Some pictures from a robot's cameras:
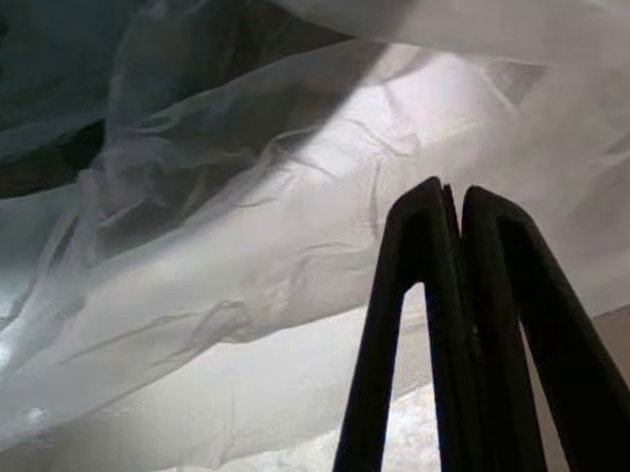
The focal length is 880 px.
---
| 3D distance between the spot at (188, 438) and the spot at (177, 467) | 3.2 cm |
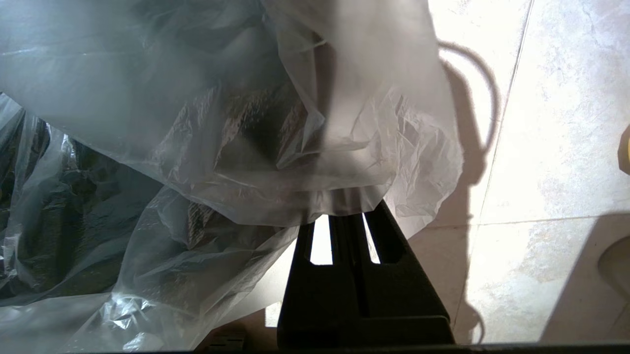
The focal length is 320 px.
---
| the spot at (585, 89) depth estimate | 37.2 cm |
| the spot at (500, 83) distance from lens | 36.5 cm |
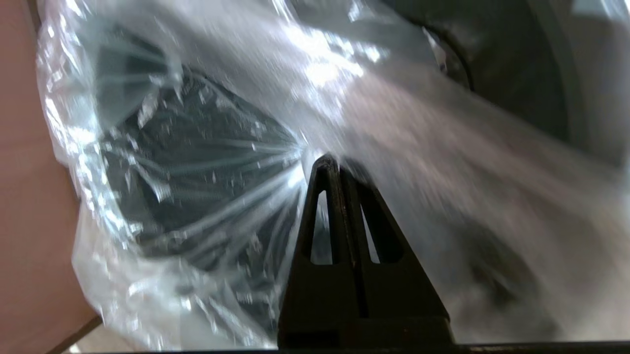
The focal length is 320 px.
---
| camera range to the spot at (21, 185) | 52.8 cm |
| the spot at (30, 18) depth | 50.0 cm |
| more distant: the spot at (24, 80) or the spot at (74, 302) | the spot at (74, 302) |
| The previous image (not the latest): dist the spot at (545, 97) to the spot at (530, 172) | 10.4 cm |
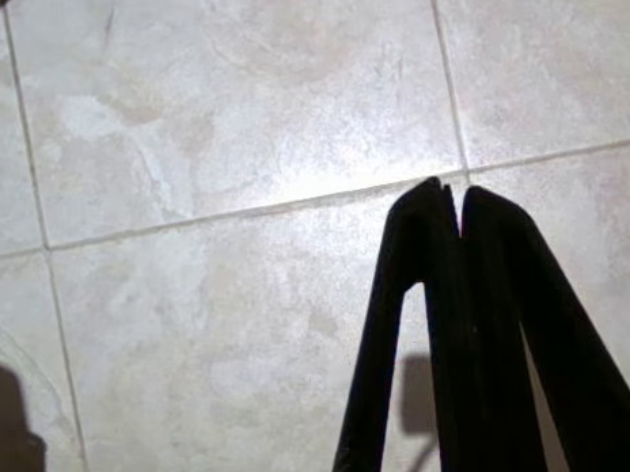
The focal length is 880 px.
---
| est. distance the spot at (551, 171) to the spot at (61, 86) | 35.7 cm |
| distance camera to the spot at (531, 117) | 61.2 cm |
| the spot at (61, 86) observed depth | 65.4 cm |
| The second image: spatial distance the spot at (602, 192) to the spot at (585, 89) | 17.0 cm |
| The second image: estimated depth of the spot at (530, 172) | 42.6 cm |
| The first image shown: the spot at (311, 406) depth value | 56.7 cm |
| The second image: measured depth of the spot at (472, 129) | 39.2 cm |
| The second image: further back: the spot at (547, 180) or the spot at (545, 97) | the spot at (547, 180) |
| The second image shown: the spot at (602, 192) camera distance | 44.6 cm |
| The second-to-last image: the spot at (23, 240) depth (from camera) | 54.5 cm |
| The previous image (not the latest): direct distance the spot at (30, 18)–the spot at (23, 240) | 36.6 cm |
